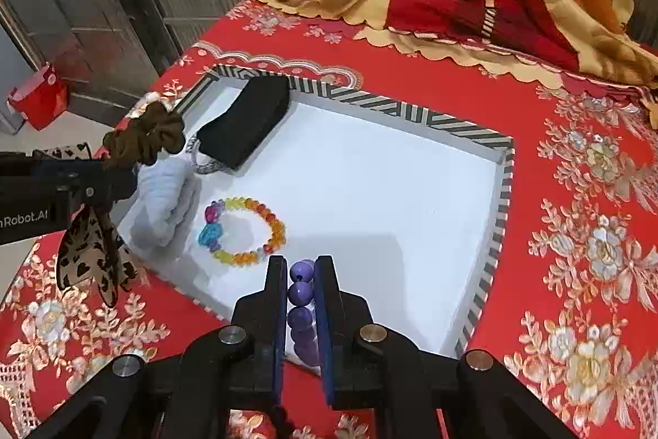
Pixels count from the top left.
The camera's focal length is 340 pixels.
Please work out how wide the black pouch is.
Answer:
4.7 cm
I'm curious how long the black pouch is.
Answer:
11.1 cm
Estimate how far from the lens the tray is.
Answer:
23.3 cm
